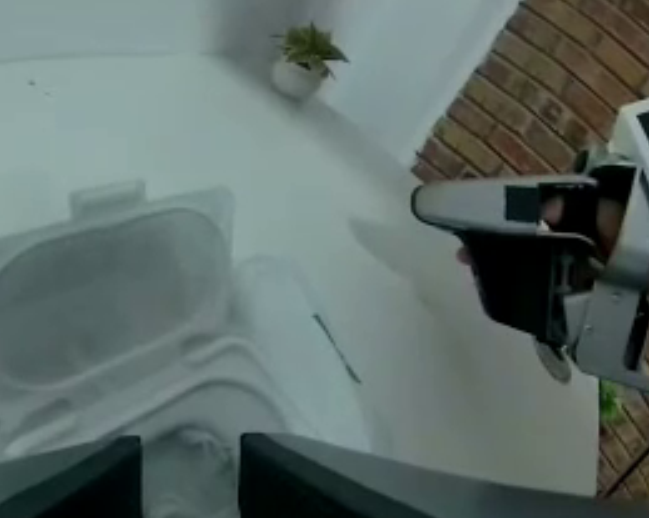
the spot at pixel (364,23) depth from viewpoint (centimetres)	66.2
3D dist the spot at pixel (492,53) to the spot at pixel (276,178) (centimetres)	74.5
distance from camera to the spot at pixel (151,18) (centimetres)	31.1
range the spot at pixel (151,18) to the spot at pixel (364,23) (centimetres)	46.9
